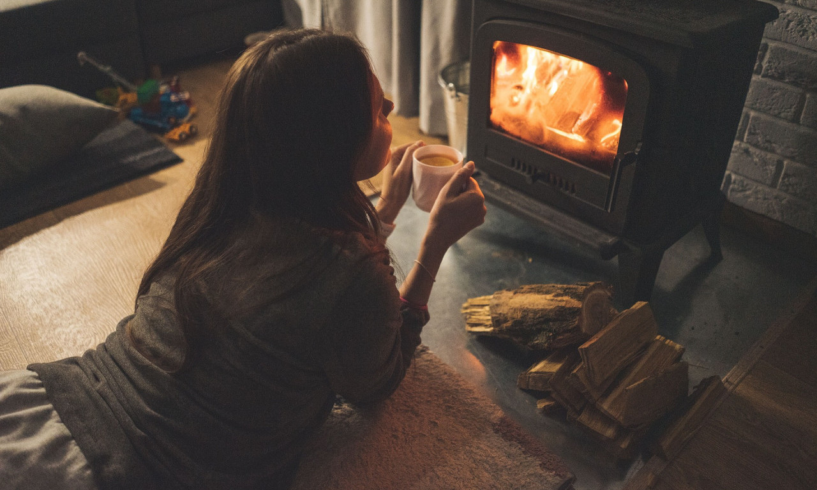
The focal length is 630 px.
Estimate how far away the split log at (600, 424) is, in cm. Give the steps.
Edge pixels: (581, 412), (616, 436)
True size ≈ 8.3 cm
Apparent size = √((616 − 581)² + (436 − 412)²) = 42 px
Depth = focal length × true size / apparent size = 630 × 8.3 / 42 = 124.5 cm
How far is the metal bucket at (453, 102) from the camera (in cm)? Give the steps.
Edge pixels: (464, 61), (464, 155)
True size ≈ 32.7 cm
Apparent size = 155 − 61 = 94 px
Depth = focal length × true size / apparent size = 630 × 32.7 / 94 = 219.2 cm
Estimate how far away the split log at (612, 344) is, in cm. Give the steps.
Edge pixels: (587, 369), (652, 314)
True size ≈ 17.5 cm
Apparent size = √((652 − 587)² + (369 − 314)²) = 85 px
Depth = focal length × true size / apparent size = 630 × 17.5 / 85 = 129.7 cm
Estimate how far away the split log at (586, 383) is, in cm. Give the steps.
Edge pixels: (576, 365), (605, 391)
True size ≈ 7.6 cm
Apparent size = √((605 − 576)² + (391 − 365)²) = 39 px
Depth = focal length × true size / apparent size = 630 × 7.6 / 39 = 122.8 cm
